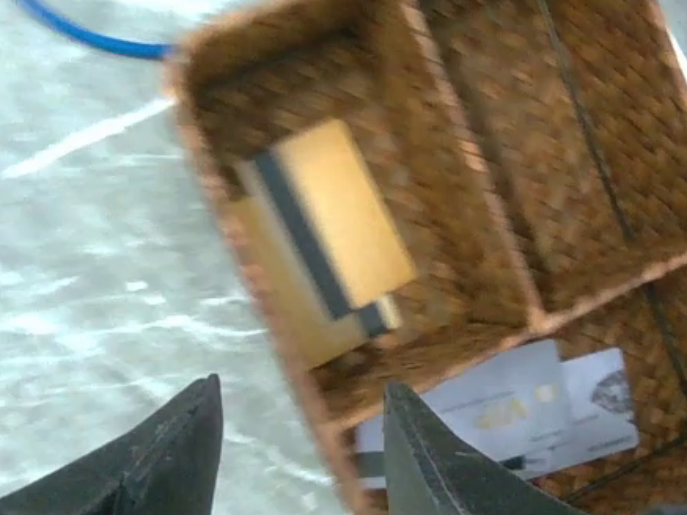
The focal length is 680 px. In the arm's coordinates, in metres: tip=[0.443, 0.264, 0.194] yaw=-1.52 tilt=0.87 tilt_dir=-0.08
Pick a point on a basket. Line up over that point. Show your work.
Basket: at (464, 175)
Where the gripper would land: (257, 348)
Offset right in the picture ≈ 0.079 m
Offset up in the picture ≈ 0.071 m
Picture right, in the arm's axes = (cos(yaw), sin(yaw)) = (cos(-1.52), sin(-1.52)) = (0.051, -0.999)
Picture up, in the arm's axes = (-sin(yaw), cos(yaw)) = (0.999, 0.051)
Move = offset right · picture right + offset up · picture up = 0.079 · (0.051, -0.999) + 0.071 · (0.999, 0.051) = (0.075, -0.075) m
New position = tip + move = (0.443, 0.264) + (0.075, -0.075) = (0.518, 0.189) m
Length of the move = √(0.075² + (-0.075)²) = 0.106 m
Lined up before moving (within 0.02 m)? 0.106 ≥ 0.02, so no
